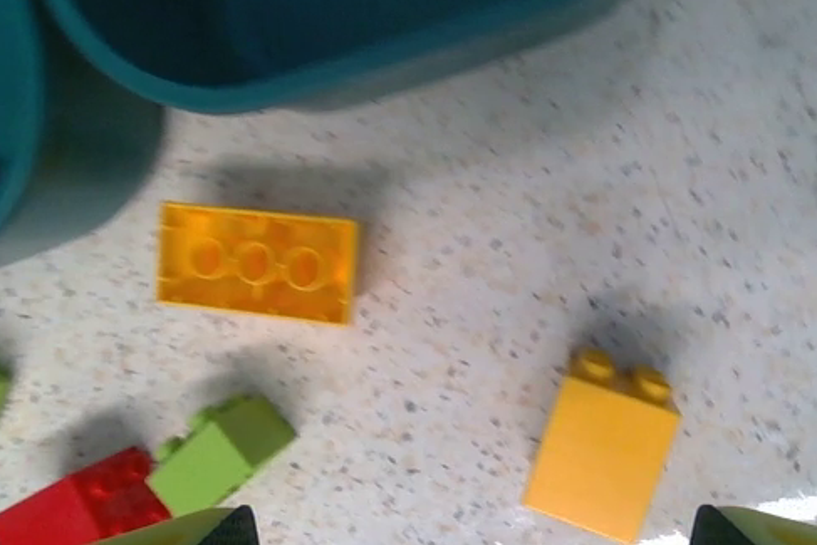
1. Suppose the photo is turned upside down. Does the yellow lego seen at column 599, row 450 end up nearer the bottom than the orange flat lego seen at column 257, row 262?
No
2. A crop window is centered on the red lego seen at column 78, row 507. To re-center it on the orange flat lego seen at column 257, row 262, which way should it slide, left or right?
Right
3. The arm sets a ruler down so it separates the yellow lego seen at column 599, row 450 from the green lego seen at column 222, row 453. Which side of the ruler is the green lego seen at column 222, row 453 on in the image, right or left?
Left
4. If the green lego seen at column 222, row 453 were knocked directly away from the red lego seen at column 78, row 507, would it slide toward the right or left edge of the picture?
Right
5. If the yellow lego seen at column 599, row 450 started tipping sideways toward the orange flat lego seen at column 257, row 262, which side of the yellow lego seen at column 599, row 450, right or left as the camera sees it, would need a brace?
Left
